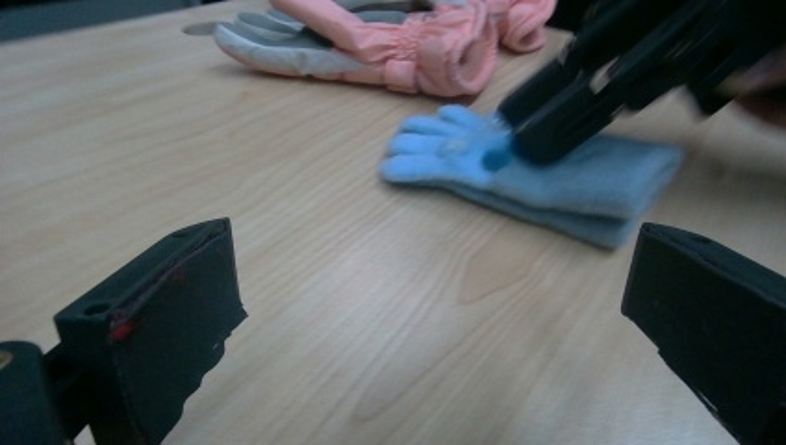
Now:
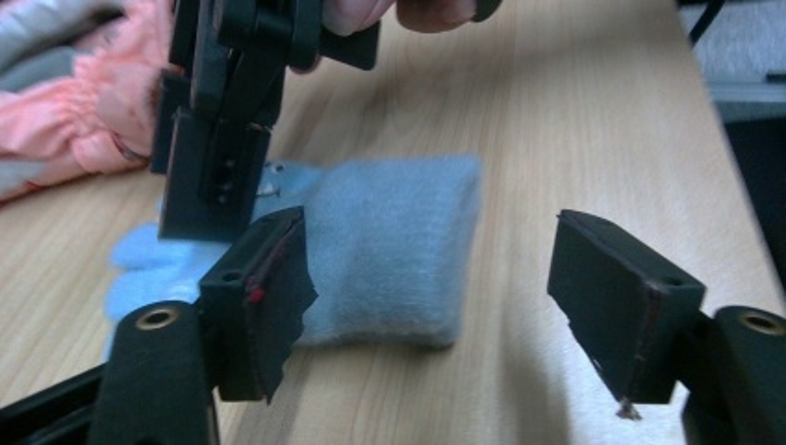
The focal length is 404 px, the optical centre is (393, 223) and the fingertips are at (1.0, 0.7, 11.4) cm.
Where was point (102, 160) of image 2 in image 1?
[399, 79]
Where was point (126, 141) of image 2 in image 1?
[421, 73]
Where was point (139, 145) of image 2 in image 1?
[427, 79]
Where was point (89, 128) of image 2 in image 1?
[404, 56]
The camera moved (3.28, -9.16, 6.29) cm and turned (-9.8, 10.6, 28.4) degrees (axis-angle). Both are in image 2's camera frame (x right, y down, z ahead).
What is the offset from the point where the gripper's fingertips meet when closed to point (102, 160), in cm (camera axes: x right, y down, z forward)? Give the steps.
In image 1: (399, 79)
Lens distortion: small
Corrected for the turn = (399, 79) rotated by (9.8, -10.6, -28.4) degrees = (228, 28)
Disparity in y = 28 - 160 = -132 px
Pixels from centre = 28 - 223 = -195 px
Depth = (focal length × move down - pixels from centre × move ahead) / disparity = (404 × (-9.16) - (-195) × 6.29) / (-132) = (-3700.64 - (-1226.55)) / (-132) = -2474.09 / (-132) = 18.7 cm
Right of the camera = (x - centre x) × depth / focal length = (102 - 393) × 18.7 / 404 = -13.5 cm
Down from the camera = (y - centre y) × depth / focal length = (160 - 223) × 18.7 / 404 = -2.9 cm
Offset = (right, down, depth) - fingertips = (-13.5, -2.9, 18.7) - (1.0, 0.7, 11.4) = (-14.5, -3.6, 7.3) cm
If I closed now, would that point be between the fingertips? no
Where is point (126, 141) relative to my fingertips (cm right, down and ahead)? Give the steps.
In image 1: (421, 73)
Lens distortion: small
Corrected for the turn = (421, 73) rotated by (9.8, -10.6, -28.4) degrees = (247, 11)
Disparity in y = 11 - 141 = -130 px
Pixels from centre = 11 - 223 = -212 px
Depth = (focal length × move down - pixels from centre × move ahead) / disparity = (404 × (-9.16) - (-212) × 6.29) / (-130) = (-3700.64 - (-1333.48)) / (-130) = -2367.16 / (-130) = 18.2 cm
Right of the camera = (x - centre x) × depth / focal length = (126 - 393) × 18.2 / 404 = -12.0 cm
Down from the camera = (y - centre y) × depth / focal length = (141 - 223) × 18.2 / 404 = -3.7 cm
Offset = (right, down, depth) - fingertips = (-12.0, -3.7, 18.2) - (1.0, 0.7, 11.4) = (-13.0, -4.4, 6.8) cm
If I closed now, would that point be between the fingertips? no
